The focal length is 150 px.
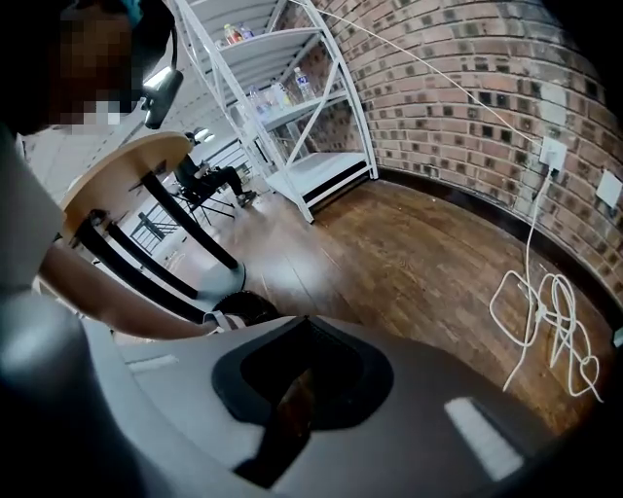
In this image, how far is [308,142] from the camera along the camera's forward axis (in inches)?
55.54

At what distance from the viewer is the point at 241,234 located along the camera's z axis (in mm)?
1131

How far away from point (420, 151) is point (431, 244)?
1.465ft

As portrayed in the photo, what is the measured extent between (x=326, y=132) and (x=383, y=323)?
134.5 centimetres

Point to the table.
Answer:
[127,160]

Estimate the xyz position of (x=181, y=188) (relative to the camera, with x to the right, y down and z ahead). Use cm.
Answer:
(-133.8, -58.9, 116.2)

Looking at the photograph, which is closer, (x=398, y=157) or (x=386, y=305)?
(x=386, y=305)

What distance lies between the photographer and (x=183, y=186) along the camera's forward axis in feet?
3.784

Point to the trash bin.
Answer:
(249, 306)

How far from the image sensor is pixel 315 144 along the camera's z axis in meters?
1.315

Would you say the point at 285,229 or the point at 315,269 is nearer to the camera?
the point at 315,269

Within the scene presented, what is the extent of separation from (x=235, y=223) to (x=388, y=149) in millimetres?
1432

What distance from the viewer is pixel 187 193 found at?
117.4 cm

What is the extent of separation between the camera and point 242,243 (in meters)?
1.030

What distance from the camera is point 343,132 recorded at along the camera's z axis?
892mm

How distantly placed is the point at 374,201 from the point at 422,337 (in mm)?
670

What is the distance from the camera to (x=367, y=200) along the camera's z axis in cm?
78.8

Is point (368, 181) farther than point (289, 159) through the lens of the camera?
Yes

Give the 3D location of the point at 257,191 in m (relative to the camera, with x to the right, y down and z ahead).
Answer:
(-0.748, -0.748, 1.890)

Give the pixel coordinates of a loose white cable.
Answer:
(545,312)
